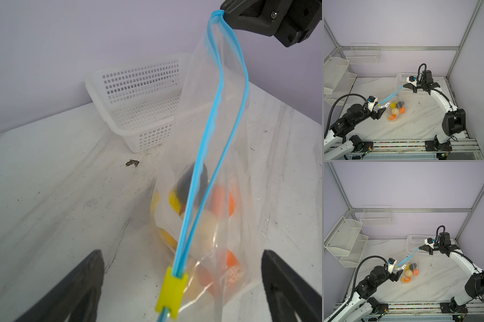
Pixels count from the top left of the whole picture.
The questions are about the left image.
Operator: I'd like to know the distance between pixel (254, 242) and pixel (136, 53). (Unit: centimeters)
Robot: About 61.3 centimeters.
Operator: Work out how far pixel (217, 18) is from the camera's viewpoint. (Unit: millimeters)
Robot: 178 millimeters.
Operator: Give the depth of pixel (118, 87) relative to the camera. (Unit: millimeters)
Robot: Maybe 558 millimeters.
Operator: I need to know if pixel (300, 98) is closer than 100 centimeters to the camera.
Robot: yes
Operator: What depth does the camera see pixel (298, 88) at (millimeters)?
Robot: 602 millimeters.
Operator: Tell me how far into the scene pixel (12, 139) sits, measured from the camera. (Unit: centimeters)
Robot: Pixel (12, 139) sits about 50.9 centimeters away.
